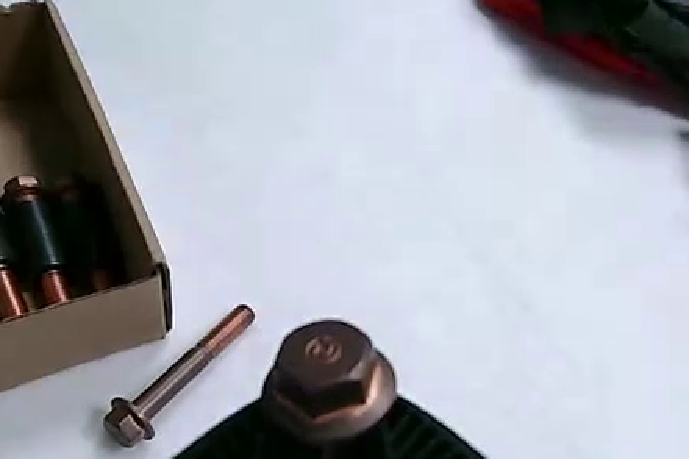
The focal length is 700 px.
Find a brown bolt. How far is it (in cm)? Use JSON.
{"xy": [328, 386], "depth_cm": 11.9}
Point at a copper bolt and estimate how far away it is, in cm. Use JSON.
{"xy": [127, 422], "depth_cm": 26.2}
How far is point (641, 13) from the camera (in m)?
0.40
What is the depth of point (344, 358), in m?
0.12
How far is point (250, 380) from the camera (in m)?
0.30
